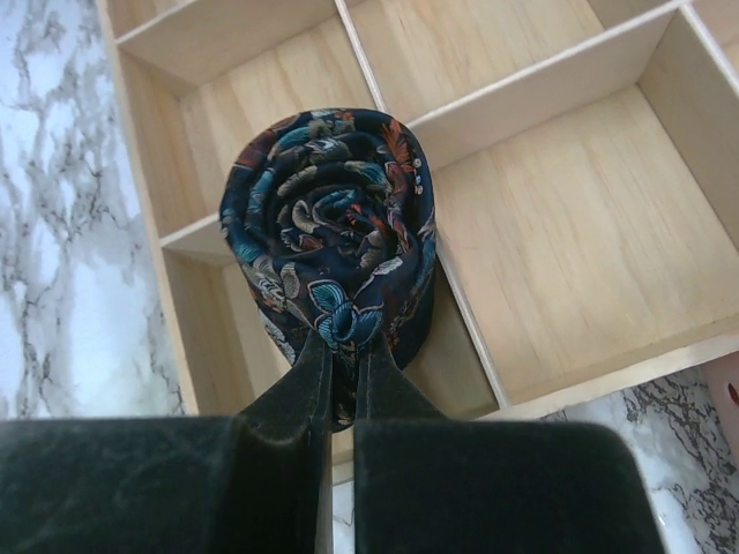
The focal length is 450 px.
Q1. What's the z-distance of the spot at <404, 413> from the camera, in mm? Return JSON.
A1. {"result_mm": 80}

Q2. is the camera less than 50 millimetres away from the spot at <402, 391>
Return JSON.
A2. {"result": false}

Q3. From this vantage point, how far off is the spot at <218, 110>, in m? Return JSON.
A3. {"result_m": 0.254}

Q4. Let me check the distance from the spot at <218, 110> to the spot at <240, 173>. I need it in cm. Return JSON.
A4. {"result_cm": 13.3}

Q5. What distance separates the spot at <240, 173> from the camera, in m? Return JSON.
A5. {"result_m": 0.145}

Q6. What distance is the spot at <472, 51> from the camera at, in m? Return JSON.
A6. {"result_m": 0.223}

